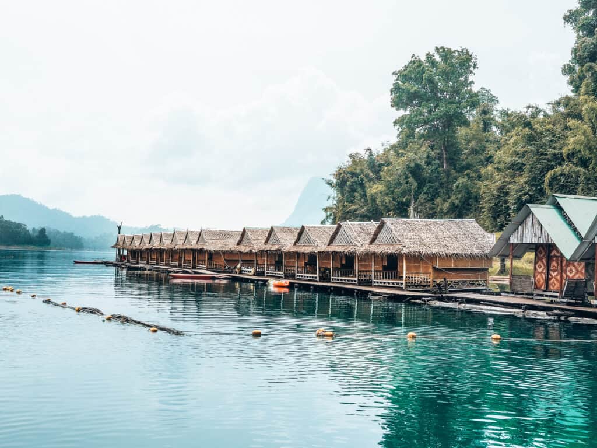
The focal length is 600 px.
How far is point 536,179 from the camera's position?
172 ft

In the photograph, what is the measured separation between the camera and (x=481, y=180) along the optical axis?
70688mm

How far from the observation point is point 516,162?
2210 inches

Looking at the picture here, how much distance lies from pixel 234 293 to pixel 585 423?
101ft

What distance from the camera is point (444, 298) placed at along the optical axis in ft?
113

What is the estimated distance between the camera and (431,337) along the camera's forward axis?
76.8 feet

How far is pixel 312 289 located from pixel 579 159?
25160 mm

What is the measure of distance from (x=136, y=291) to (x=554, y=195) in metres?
28.6

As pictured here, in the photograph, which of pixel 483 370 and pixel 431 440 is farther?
pixel 483 370

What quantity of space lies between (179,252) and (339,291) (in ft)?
115

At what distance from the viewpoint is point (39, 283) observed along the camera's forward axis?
161ft

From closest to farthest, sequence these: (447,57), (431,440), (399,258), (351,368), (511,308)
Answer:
(431,440) < (351,368) < (511,308) < (399,258) < (447,57)

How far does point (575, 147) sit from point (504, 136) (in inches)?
1079

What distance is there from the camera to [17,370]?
16.7 m

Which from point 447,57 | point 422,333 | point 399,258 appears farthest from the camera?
point 447,57

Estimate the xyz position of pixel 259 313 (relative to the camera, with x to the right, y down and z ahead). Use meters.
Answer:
(-2.00, 4.54, 30.25)

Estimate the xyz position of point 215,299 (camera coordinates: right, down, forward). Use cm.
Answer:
(-515, 468, 3694)

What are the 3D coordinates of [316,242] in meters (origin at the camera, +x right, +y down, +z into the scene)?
(1.44, 1.44, 46.81)

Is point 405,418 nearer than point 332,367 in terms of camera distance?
Yes

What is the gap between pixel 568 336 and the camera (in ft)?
78.7

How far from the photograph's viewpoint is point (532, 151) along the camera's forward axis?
175 ft

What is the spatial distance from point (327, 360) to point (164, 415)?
22.1 feet

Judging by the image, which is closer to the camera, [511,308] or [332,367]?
[332,367]
